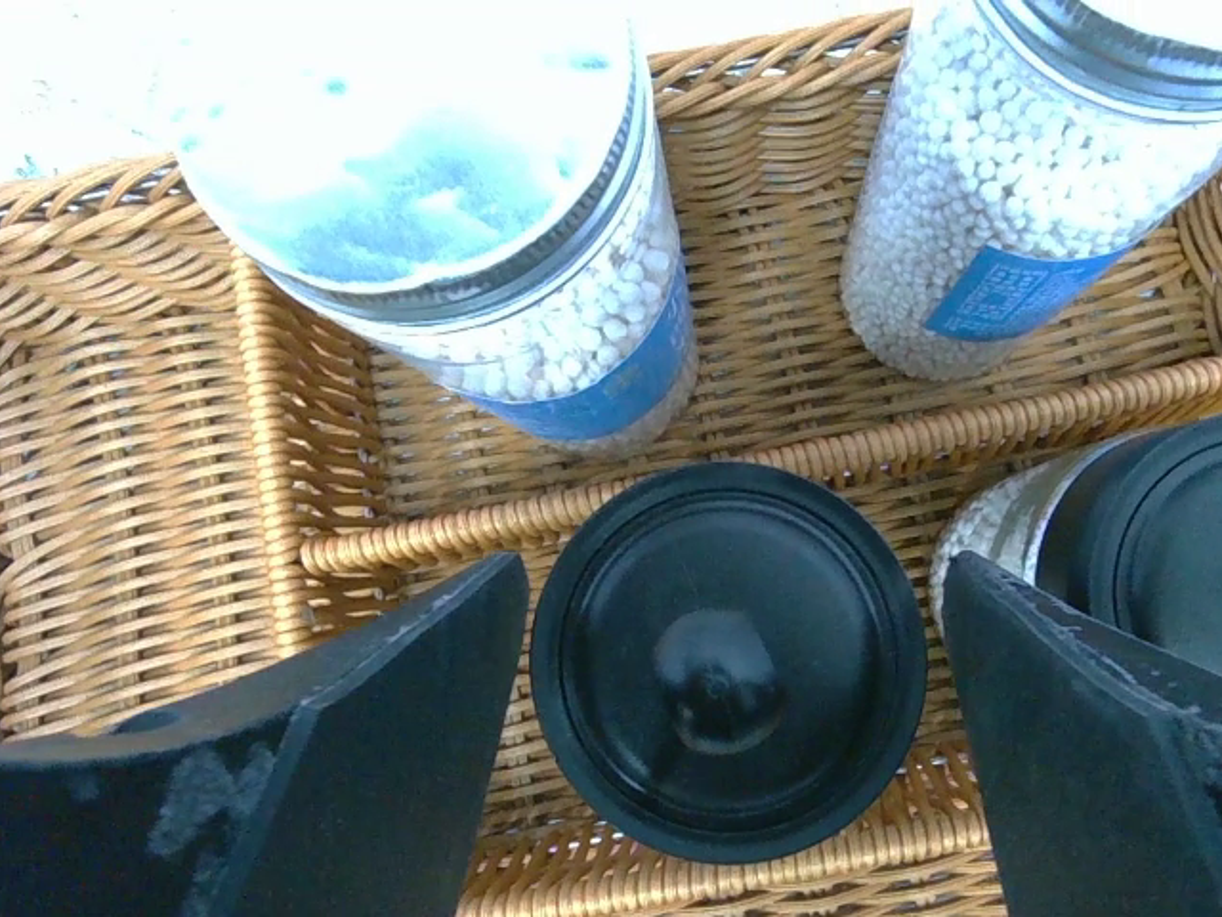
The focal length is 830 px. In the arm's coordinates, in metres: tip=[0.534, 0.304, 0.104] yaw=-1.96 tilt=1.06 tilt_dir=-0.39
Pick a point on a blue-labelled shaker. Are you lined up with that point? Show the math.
Blue-labelled shaker: pixel (491, 287)
Where the gripper would land if lowered vertically: (731, 569)
Offset right in the picture ≈ -0.028 m
Offset up in the picture ≈ 0.032 m
Picture right, in the arm's axes = (cos(yaw), sin(yaw)) = (cos(-1.96), sin(-1.96)) = (-0.379, -0.925)
Picture up, in the arm's axes = (-sin(yaw), cos(yaw)) = (0.925, -0.379)
Move = offset right × picture right + offset up × picture up = -0.028 × (-0.379, -0.925) + 0.032 × (0.925, -0.379) = (0.040, 0.014) m
Target = tip + move = (0.534, 0.304) + (0.040, 0.014) = (0.574, 0.318) m
Distance to move = √(0.040² + 0.014²) = 0.042 m
Lined up (within 0.02 m)? 0.042 ≥ 0.02, so no
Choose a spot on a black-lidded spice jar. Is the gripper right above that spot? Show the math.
Black-lidded spice jar: pixel (730, 660)
Where the gripper would land if lowered vertically: (731, 569)
Offset right in the picture ≈ 0.001 m
Offset up in the picture ≈ -0.015 m
Picture right, in the arm's axes = (cos(yaw), sin(yaw)) = (cos(-1.96), sin(-1.96)) = (-0.379, -0.925)
Picture up, in the arm's axes = (-sin(yaw), cos(yaw)) = (0.925, -0.379)
Move = offset right × picture right + offset up × picture up = 0.001 × (-0.379, -0.925) + (-0.015) × (0.925, -0.379) = (-0.014, 0.005) m
Target = tip + move = (0.534, 0.304) + (-0.014, 0.005) = (0.520, 0.309) m
Distance to move = √((-0.014)² + 0.005²) = 0.015 m
Lined up (within 0.02 m)? 0.015 < 0.02, so yes
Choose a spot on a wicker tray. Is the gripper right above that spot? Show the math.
Wicker tray: pixel (90, 442)
Where the gripper would land if lowered vertically: (731, 569)
Offset right in the picture ≈ -0.191 m
Offset up in the picture ≈ 0.044 m
Picture right, in the arm's axes = (cos(yaw), sin(yaw)) = (cos(-1.96), sin(-1.96)) = (-0.379, -0.925)
Picture up, in the arm's axes = (-sin(yaw), cos(yaw)) = (0.925, -0.379)
Move = offset right × picture right + offset up × picture up = -0.191 × (-0.379, -0.925) + 0.044 × (0.925, -0.379) = (0.113, 0.160) m
Target = tip + move = (0.534, 0.304) + (0.113, 0.160) = (0.647, 0.464) m
Distance to move = √(0.113² + 0.160²) = 0.196 m
Lined up (within 0.02 m)? 0.196 ≥ 0.02, so no
